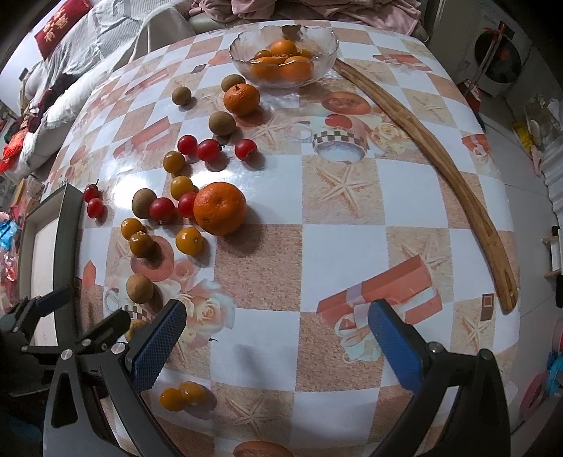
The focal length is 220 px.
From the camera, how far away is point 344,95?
0.191m

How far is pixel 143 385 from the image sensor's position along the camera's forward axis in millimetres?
59

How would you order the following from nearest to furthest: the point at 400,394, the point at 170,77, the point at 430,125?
1. the point at 400,394
2. the point at 430,125
3. the point at 170,77

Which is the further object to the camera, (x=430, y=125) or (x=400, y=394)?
(x=430, y=125)

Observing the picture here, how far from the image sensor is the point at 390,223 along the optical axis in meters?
0.154

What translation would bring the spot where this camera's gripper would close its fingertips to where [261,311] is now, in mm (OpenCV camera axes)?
(-11, 15, 21)

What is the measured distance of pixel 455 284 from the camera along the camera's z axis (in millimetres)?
134

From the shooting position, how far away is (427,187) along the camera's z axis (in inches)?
6.18

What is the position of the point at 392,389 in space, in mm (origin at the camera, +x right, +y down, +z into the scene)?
(92, 118, 122)

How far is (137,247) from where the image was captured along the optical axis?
155 millimetres

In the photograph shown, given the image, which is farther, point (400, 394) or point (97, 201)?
point (97, 201)

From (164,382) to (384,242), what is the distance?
0.725ft

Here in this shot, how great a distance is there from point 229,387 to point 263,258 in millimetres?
107

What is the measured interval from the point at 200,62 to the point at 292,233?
1.060ft

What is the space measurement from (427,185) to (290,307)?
16.0 cm

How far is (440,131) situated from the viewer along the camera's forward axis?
169 millimetres

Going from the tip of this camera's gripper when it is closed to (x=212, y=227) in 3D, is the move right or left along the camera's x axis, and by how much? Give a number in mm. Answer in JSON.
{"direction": "left", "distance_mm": 45}

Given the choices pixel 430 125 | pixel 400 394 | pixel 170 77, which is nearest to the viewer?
pixel 400 394

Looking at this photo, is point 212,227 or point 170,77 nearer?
point 212,227

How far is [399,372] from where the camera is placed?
2.71 inches

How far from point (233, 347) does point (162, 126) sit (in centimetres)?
25.4

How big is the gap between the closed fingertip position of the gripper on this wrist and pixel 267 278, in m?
0.029

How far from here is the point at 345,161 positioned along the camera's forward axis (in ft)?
0.561

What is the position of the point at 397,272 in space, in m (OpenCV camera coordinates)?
(0.092, 0.025, 0.145)

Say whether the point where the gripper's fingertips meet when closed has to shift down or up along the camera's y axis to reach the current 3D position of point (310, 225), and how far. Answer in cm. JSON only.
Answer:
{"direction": "up", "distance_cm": 4.8}

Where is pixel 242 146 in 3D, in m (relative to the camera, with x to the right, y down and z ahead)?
(-0.028, -0.079, 0.167)

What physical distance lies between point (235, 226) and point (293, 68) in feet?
0.520
